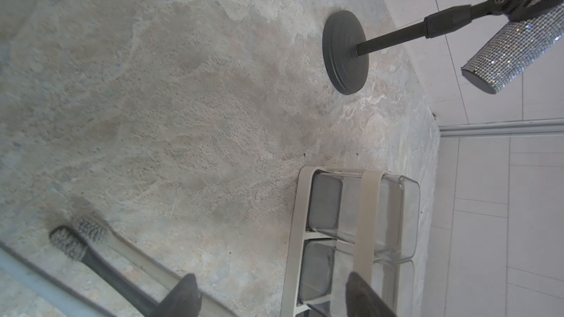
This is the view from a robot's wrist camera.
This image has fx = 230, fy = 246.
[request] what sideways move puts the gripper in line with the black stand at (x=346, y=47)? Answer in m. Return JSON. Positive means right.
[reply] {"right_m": 0.103}
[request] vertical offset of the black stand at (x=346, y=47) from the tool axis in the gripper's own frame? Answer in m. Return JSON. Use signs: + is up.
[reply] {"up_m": 0.059}
